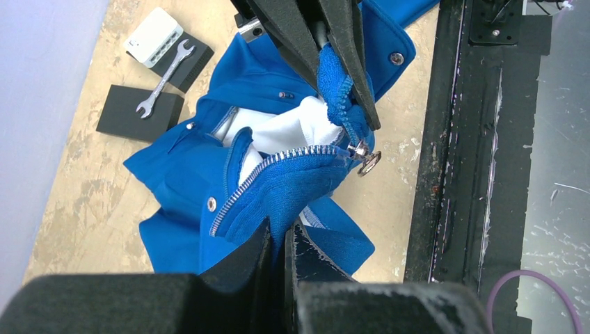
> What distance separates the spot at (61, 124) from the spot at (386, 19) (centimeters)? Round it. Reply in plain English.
As the crow flies, the spot at (61, 124) to the spot at (386, 19) is 70 centimeters.
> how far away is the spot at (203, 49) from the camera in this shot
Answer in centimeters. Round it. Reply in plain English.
From the look of it, the spot at (203, 49) is 57 centimeters from the camera.
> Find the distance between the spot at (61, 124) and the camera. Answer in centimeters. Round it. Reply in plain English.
The spot at (61, 124) sits 63 centimeters from the camera.
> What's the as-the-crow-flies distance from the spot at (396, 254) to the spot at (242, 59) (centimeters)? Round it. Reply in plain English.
The direct distance between the spot at (396, 254) and the spot at (242, 59) works out to 41 centimeters.
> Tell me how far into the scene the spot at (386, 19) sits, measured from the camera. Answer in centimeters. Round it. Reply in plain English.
The range from the camera to the spot at (386, 19) is 23 centimeters.
